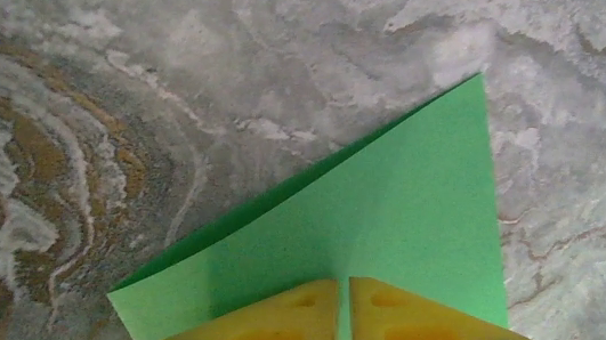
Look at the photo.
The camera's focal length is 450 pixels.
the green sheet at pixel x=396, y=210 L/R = right
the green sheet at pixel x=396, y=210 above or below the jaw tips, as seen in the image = above
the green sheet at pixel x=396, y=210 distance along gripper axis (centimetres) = 2.3
